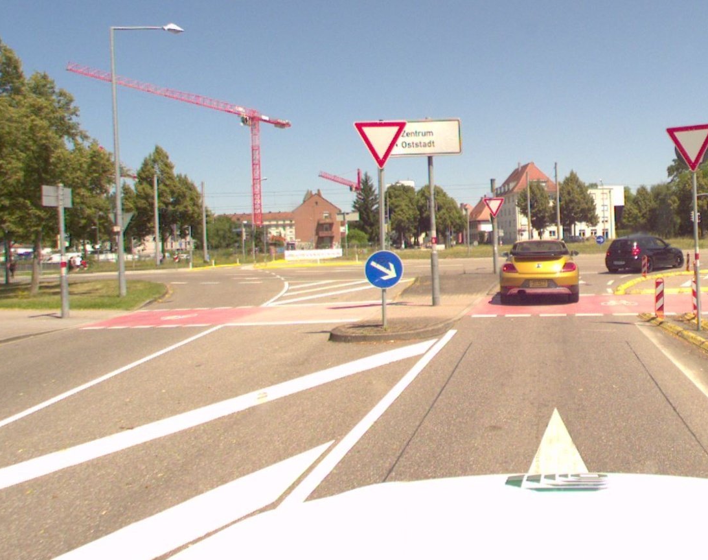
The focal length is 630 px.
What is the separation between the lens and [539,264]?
1309 cm

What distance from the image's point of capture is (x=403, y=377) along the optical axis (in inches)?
275

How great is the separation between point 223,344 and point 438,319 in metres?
3.45

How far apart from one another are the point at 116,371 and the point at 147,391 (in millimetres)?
1945

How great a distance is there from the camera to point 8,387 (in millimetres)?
9428

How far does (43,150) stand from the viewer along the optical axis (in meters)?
29.2

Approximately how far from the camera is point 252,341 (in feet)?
37.9

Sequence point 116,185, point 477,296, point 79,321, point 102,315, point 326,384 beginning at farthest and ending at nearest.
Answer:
1. point 116,185
2. point 102,315
3. point 79,321
4. point 477,296
5. point 326,384

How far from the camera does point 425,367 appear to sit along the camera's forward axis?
7.53 metres

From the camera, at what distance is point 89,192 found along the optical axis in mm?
31158

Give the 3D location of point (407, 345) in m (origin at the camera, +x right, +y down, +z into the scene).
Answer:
(0.83, 0.92, 9.11)

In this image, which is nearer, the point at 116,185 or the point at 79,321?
the point at 79,321

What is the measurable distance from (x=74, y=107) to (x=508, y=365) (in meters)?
26.7

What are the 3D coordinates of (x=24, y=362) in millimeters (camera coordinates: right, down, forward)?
(-4694, 1191, 11770)

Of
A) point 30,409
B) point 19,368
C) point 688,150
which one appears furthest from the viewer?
point 19,368

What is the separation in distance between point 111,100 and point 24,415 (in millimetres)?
20137

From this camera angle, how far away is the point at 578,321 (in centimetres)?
1058

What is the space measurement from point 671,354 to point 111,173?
86.9 feet

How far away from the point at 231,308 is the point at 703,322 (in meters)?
13.2

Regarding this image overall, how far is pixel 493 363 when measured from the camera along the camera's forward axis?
7.41 meters

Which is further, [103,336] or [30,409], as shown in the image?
[103,336]

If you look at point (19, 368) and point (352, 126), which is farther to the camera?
point (19, 368)

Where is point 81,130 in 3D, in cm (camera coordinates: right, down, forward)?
(-1034, -614, 2989)
